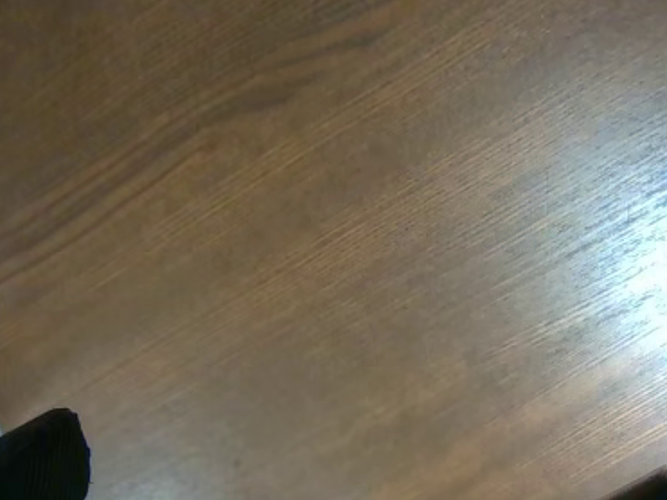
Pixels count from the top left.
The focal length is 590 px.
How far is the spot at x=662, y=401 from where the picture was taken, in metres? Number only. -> 0.338
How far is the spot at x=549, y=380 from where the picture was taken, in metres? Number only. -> 0.336
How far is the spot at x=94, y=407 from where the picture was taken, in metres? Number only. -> 0.346
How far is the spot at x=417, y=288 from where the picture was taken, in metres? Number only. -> 0.319
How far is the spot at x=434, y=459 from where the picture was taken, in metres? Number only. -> 0.353
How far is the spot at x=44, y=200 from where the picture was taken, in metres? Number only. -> 0.308
